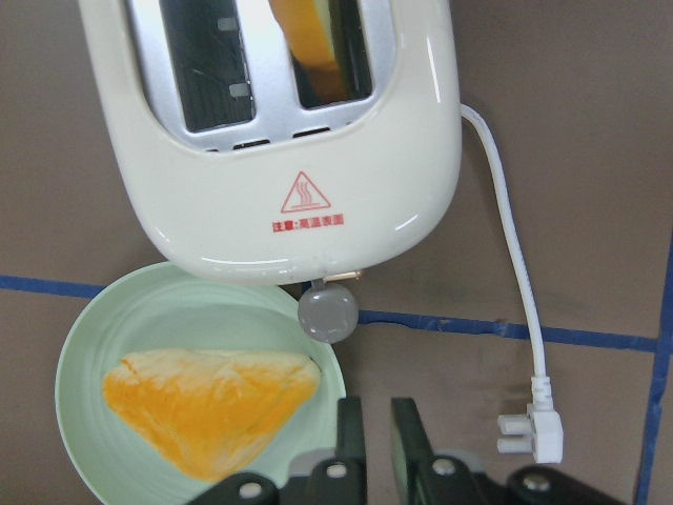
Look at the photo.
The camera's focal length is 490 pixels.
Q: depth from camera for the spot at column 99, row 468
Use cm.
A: 34.1 centimeters
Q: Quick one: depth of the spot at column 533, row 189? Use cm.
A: 31.7 centimeters
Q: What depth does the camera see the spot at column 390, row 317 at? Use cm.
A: 33.3 centimeters
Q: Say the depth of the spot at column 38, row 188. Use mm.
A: 342 millimeters
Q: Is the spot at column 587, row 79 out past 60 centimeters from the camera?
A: no
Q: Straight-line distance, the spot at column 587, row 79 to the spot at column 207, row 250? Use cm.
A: 26.6 centimeters
